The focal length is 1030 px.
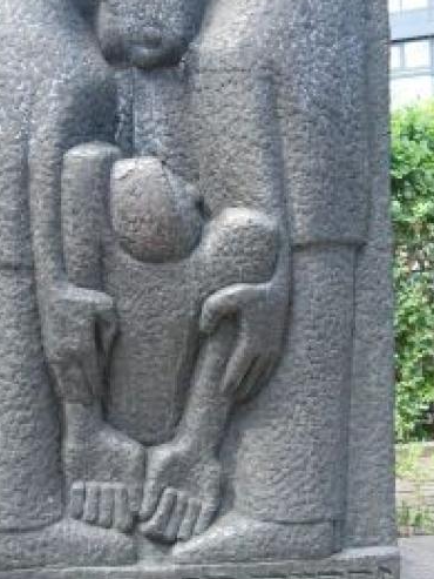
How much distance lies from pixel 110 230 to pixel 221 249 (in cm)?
23

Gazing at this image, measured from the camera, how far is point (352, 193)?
2.24 m

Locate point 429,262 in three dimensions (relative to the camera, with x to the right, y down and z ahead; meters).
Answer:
(1.51, -0.19, 7.38)

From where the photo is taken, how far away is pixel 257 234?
2124mm

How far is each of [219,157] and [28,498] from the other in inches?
31.8

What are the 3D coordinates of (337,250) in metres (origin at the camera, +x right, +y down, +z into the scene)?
(0.26, -0.08, 2.23)

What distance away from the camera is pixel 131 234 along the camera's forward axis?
2.10 meters

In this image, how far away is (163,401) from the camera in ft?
7.24

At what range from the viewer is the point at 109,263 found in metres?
2.13

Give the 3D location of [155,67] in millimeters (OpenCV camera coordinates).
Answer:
(-131, -471, 2182)

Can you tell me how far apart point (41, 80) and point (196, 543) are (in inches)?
39.7

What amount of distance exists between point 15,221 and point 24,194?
0.19ft

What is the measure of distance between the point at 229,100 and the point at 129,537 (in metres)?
0.94

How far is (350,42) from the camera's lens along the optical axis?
7.32 ft

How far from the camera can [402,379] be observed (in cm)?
714

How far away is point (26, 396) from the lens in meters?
2.11

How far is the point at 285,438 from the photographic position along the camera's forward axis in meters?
2.20

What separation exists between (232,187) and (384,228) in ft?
1.22
